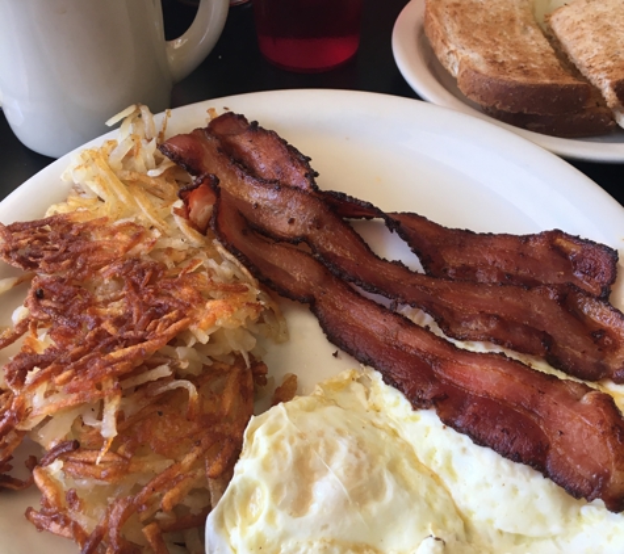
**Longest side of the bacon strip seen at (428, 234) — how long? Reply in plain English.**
175 millimetres.

